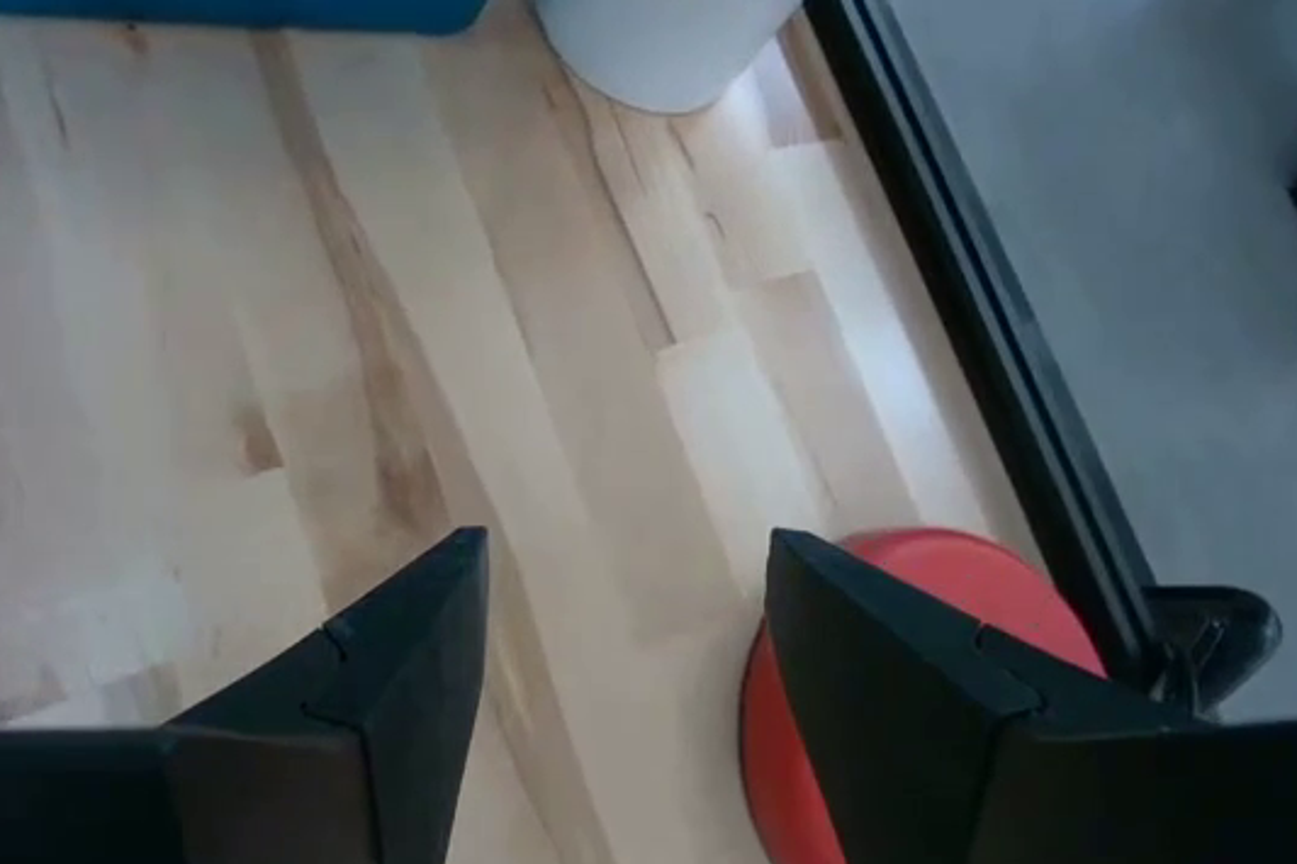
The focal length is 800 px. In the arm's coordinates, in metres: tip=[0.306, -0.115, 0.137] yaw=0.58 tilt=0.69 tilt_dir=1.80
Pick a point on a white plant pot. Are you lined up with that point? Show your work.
White plant pot: at (660, 52)
Going straight down, the gripper lands at: (469, 627)
Error right in the image: about 0.058 m
Error up in the image: about 0.201 m
Image right, in the arm's axes = (cos(yaw), sin(yaw)) = (cos(0.58), sin(0.58)) = (0.836, 0.548)
Image up, in the arm's axes = (-sin(yaw), cos(yaw)) = (-0.548, 0.836)
Move = error right * image right + error up * image up = 0.058 * (0.836, 0.548) + 0.201 * (-0.548, 0.836) = (-0.062, 0.200) m
New position = tip + move = (0.306, -0.115) + (-0.062, 0.200) = (0.244, 0.085) m
Distance to move = sqrt((-0.062)^2 + 0.200^2) = 0.209 m
Lined up (within 0.02 m)? 0.209 >= 0.02, so no
